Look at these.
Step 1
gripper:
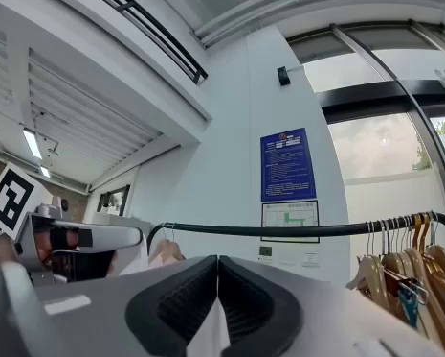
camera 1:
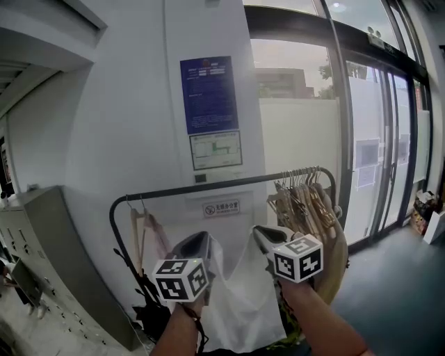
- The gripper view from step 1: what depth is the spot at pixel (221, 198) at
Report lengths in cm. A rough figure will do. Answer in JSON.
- {"result_cm": 98}
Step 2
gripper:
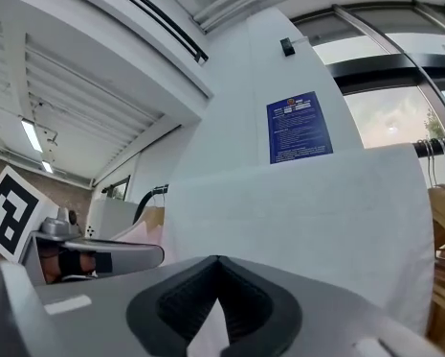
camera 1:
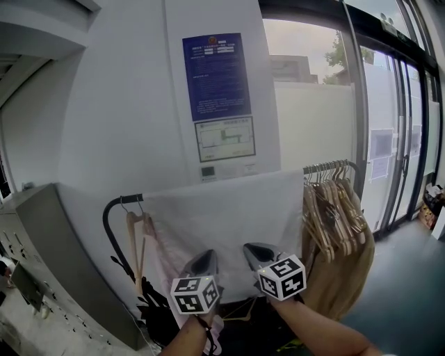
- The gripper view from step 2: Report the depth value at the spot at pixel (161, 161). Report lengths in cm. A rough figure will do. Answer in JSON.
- {"result_cm": 146}
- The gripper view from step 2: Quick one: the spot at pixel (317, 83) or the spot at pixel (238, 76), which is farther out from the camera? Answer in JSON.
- {"result": "spot at pixel (238, 76)"}
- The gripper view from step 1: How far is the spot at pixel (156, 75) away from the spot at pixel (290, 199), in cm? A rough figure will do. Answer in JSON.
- {"result_cm": 136}
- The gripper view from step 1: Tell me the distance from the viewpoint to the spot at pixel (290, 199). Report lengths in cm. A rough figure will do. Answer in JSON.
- {"result_cm": 72}
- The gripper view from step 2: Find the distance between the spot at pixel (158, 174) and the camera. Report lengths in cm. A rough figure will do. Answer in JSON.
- {"result_cm": 142}
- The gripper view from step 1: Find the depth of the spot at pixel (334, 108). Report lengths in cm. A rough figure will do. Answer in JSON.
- {"result_cm": 100}
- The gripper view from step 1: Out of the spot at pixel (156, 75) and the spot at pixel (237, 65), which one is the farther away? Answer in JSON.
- {"result": "spot at pixel (237, 65)"}
